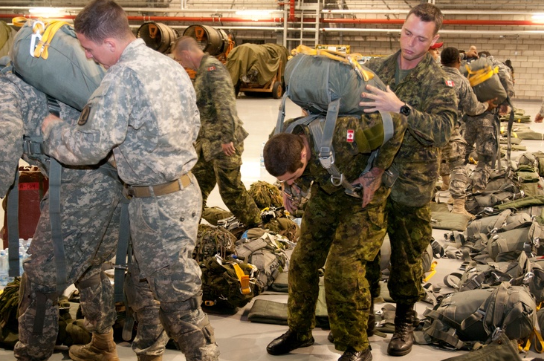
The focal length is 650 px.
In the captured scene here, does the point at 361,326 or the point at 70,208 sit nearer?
the point at 70,208

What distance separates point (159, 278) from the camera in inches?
121

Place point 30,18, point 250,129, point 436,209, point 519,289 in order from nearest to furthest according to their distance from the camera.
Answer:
1. point 30,18
2. point 519,289
3. point 436,209
4. point 250,129

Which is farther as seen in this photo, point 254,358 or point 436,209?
point 436,209

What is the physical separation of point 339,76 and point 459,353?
6.71ft

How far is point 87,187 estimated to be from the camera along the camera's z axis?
3256 millimetres

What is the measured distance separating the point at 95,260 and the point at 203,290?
1419 millimetres

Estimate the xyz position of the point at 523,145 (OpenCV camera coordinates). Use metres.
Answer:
(4.97, -0.68, 12.94)

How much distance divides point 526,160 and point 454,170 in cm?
253

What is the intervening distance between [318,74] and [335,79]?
93 mm

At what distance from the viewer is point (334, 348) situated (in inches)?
167

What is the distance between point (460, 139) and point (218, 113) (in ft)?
12.3

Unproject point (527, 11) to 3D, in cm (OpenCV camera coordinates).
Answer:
(849, -562, 2195)

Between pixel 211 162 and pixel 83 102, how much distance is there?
9.58 ft

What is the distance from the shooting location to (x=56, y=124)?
299 centimetres

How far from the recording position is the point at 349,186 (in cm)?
368

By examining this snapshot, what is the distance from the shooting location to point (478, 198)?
26.4 ft

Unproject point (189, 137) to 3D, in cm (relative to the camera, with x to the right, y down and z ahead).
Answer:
(-39, -21, 311)

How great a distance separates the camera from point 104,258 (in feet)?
11.7

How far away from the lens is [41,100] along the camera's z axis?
3305 millimetres

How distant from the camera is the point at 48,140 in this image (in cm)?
296

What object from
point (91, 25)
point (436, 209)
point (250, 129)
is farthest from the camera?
point (250, 129)

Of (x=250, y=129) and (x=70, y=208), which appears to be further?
(x=250, y=129)
